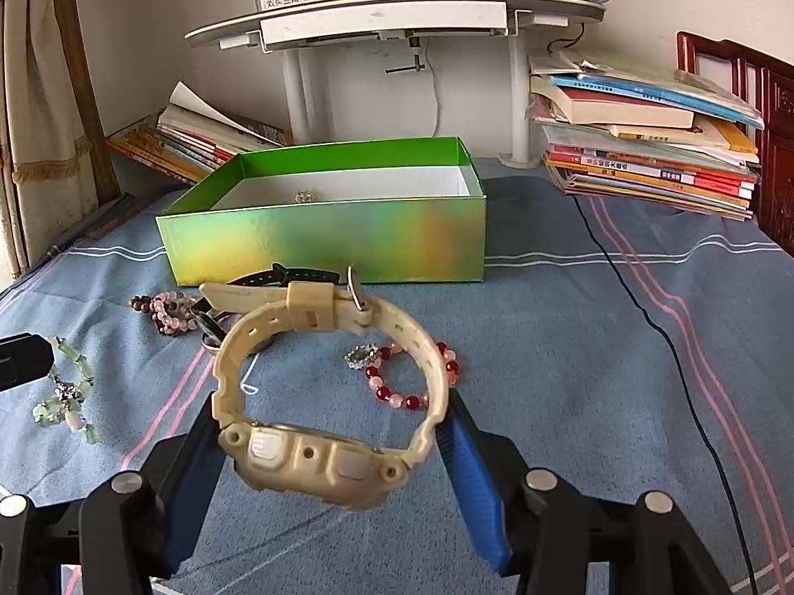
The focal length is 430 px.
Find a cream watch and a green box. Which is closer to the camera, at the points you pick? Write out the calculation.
Cream watch: at (355, 475), depth ≈ 8.9 cm
Green box: at (397, 209), depth ≈ 30.6 cm
Comparison: 8.9 < 30.6
Answer: cream watch
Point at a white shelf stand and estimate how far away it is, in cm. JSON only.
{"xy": [291, 32], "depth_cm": 36.9}
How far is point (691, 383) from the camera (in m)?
0.197
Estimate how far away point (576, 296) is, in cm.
29.5
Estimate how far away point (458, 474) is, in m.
0.091
